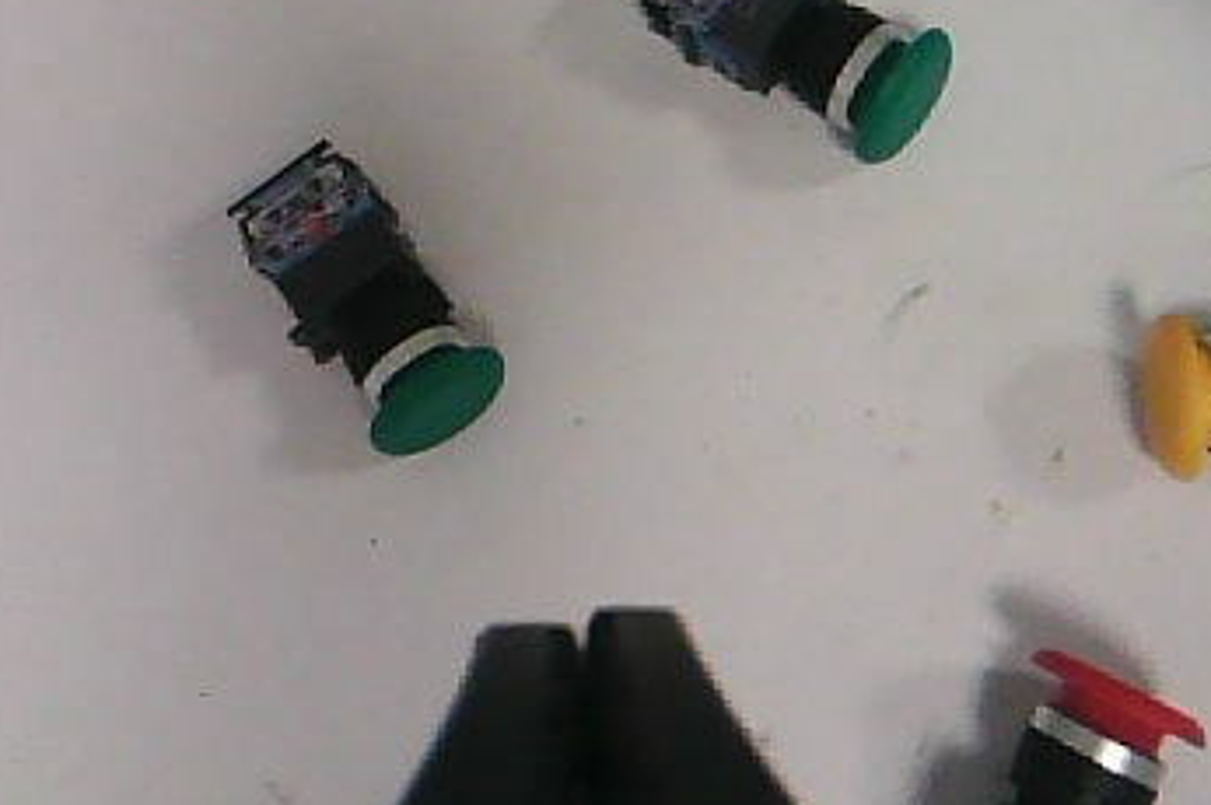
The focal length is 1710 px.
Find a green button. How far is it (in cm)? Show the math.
Pixel: (453, 383)
Edges: (373, 443), (496, 350)
Apparent size = sqrt((496 - 373)^2 + (443 - 350)^2) = 154 px
Real size: about 3.7 cm
Distance from the camera = focal length * real size / apparent size = 1710 * 3.7 / 154 = 41.1 cm
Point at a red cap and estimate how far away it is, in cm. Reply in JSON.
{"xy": [1097, 698], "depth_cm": 36.4}
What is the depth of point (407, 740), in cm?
40.6
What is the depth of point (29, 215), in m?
0.459
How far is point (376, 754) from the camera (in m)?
0.407
